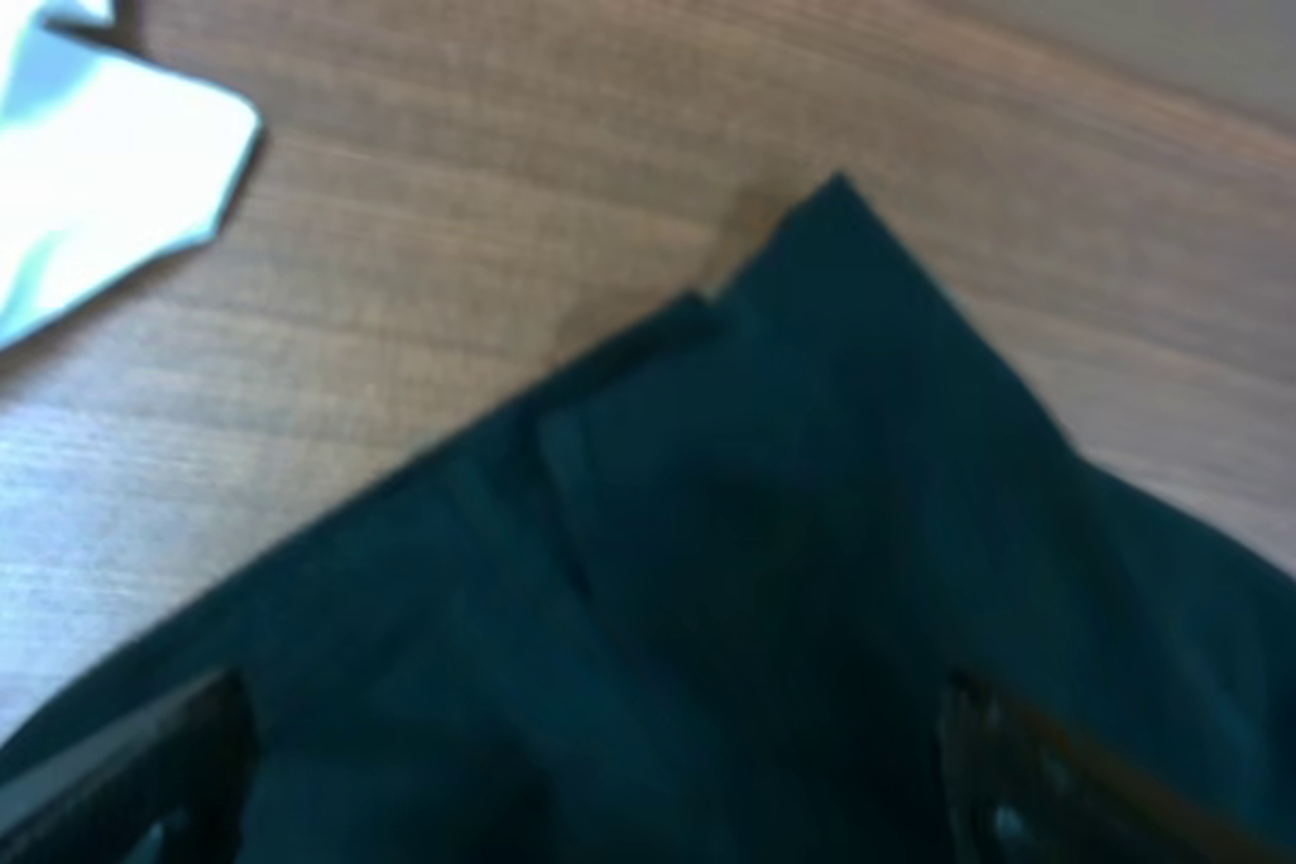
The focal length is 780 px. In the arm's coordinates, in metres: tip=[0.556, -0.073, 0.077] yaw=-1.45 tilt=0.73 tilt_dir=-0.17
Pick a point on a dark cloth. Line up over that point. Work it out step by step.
Dark cloth: at (596, 651)
Spot straight below the gripper: (502, 669)
Offset right in the image ≈ 0.022 m
Offset up in the image ≈ 0.004 m
Image right, in the arm's axes = (cos(yaw), sin(yaw)) = (cos(-1.45), sin(-1.45)) = (0.121, -0.993)
Image up, in the arm's axes = (-sin(yaw), cos(yaw)) = (0.993, 0.121)
Move = offset right * image right + offset up * image up = 0.022 * (0.121, -0.993) + 0.004 * (0.993, 0.121) = (0.007, -0.021) m
Goal = tip + move = (0.556, -0.073) + (0.007, -0.021) = (0.563, -0.094) m
Length of the move = sqrt(0.007^2 + (-0.021)^2) = 0.022 m
Lined up already (within 0.02 m)? 0.022 >= 0.02, so no
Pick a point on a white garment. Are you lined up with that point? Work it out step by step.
White garment: at (37, 157)
Spot straight below the gripper: (502, 669)
Offset right in the image ≈ -0.107 m
Offset up in the image ≈ 0.108 m
Image right, in the arm's axes = (cos(yaw), sin(yaw)) = (cos(-1.45), sin(-1.45)) = (0.121, -0.993)
Image up, in the arm's axes = (-sin(yaw), cos(yaw)) = (0.993, 0.121)
Move = offset right * image right + offset up * image up = -0.107 * (0.121, -0.993) + 0.108 * (0.993, 0.121) = (0.094, 0.119) m
Goal = tip + move = (0.556, -0.073) + (0.094, 0.119) = (0.650, 0.046) m
Length of the move = sqrt(0.094^2 + 0.119^2) = 0.152 m
Lined up (within 0.02 m)? 0.152 >= 0.02, so no
